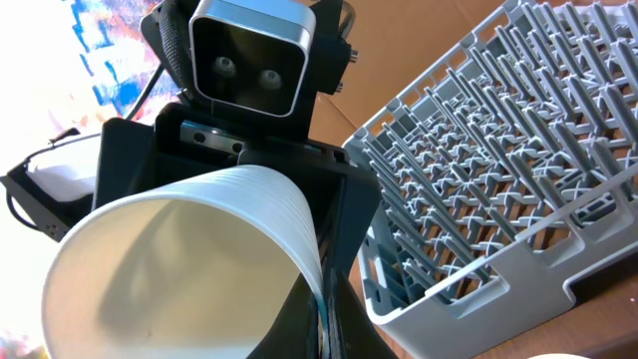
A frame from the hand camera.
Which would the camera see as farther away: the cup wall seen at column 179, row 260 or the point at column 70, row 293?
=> the cup wall seen at column 179, row 260
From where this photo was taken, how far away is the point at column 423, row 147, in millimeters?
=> 643 millimeters
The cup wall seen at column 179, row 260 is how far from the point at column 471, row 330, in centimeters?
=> 30.6 centimeters
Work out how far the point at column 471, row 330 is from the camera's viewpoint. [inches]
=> 12.4 inches
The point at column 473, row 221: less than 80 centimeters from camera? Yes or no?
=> yes
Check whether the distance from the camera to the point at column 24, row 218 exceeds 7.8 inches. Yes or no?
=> yes
